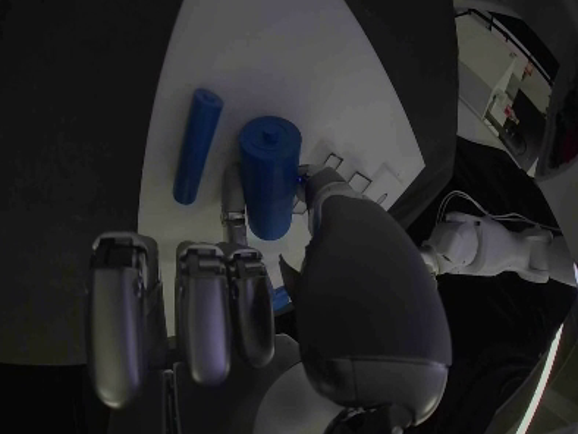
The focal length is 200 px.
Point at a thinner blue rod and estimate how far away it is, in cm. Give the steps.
Position in the image: (195, 144)
Edge pixels: (182, 204), (210, 91)
Size in the image = √((210 - 182)² + (204 - 91)²) = 116 px
Physical size ≈ 5.5 cm
Depth = focal length · physical size / size in the image = 200 · 5.5 / 116 = 9.5 cm
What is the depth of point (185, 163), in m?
0.10
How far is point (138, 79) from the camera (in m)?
0.07
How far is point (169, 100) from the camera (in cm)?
8.3
